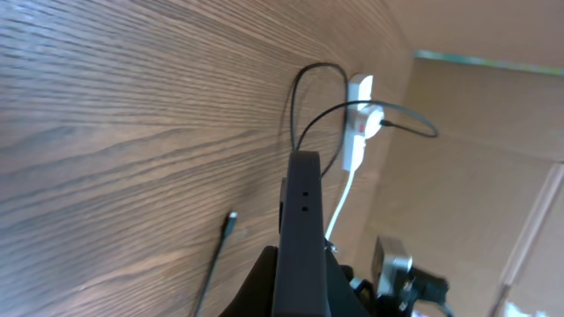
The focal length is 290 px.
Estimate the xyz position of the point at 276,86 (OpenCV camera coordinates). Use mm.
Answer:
(-8, -87, 344)

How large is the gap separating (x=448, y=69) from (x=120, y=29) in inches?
37.45

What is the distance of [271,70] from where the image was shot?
0.328 meters

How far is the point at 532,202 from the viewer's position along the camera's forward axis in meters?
0.795

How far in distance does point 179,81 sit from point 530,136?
3.117 feet

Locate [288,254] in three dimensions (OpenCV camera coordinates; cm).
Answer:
(0.1, 2.5, 7.6)

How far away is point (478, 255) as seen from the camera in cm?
87.6

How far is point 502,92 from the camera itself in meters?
0.812

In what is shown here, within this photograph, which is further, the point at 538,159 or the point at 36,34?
the point at 538,159

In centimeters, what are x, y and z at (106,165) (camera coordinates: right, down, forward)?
(-12.5, 0.5, 20.2)

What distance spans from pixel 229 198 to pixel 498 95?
0.870 meters

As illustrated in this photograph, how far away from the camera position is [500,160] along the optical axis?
82.5 centimetres

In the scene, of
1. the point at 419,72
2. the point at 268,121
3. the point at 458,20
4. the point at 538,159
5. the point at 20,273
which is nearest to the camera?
the point at 20,273

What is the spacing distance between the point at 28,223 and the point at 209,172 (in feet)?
0.478

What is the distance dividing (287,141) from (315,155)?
290 millimetres

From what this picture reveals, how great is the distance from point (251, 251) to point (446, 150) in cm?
75.9

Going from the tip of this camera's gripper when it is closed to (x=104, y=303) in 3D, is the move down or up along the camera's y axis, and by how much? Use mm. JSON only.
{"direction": "down", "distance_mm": 85}

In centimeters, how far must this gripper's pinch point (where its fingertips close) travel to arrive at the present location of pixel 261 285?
2.9

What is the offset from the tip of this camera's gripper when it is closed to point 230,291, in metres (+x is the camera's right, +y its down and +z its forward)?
(-0.072, 0.150, 0.301)

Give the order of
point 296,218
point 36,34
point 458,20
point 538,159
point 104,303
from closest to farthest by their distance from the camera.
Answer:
point 296,218, point 36,34, point 104,303, point 458,20, point 538,159

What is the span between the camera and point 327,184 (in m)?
0.590

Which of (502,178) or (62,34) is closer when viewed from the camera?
(62,34)

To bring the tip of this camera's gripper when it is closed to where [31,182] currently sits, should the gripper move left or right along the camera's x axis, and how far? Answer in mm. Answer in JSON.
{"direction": "left", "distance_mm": 148}

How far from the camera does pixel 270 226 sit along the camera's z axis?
1.437 ft

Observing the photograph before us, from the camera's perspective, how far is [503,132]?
2.680ft

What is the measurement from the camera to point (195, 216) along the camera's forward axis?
0.961 feet

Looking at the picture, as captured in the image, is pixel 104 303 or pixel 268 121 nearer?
pixel 104 303
